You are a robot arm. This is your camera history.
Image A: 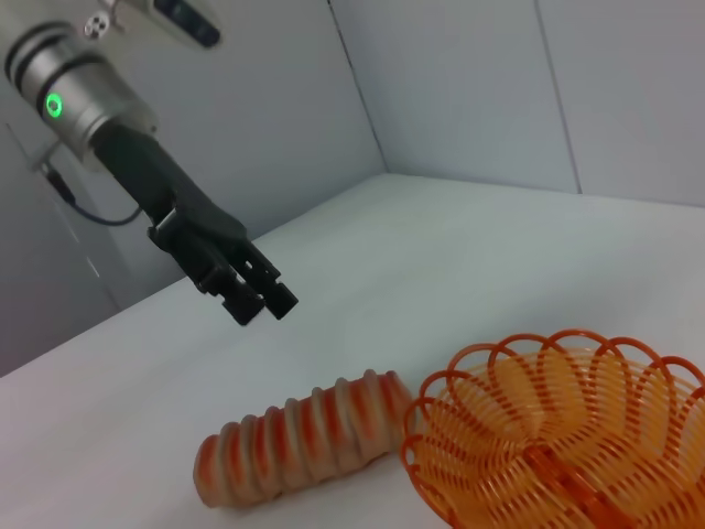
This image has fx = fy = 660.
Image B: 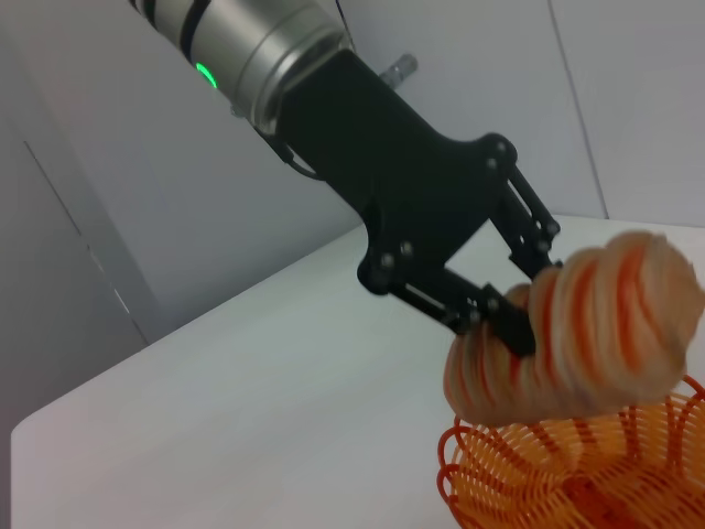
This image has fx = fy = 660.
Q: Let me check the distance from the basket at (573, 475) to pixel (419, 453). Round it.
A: About 11 cm.
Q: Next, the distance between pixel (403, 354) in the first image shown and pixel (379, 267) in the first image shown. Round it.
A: About 20 cm.
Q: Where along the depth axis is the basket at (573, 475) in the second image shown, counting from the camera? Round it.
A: About 36 cm.
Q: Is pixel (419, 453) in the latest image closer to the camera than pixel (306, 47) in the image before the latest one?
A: Yes.
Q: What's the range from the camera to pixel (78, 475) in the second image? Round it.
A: About 63 cm.
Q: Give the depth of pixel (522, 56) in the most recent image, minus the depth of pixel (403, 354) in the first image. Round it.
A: 16 cm.
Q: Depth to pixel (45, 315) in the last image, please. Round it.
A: About 115 cm.
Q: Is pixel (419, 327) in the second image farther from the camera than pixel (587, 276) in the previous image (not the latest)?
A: Yes.
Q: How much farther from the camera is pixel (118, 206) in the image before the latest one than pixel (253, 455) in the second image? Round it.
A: 42 cm.
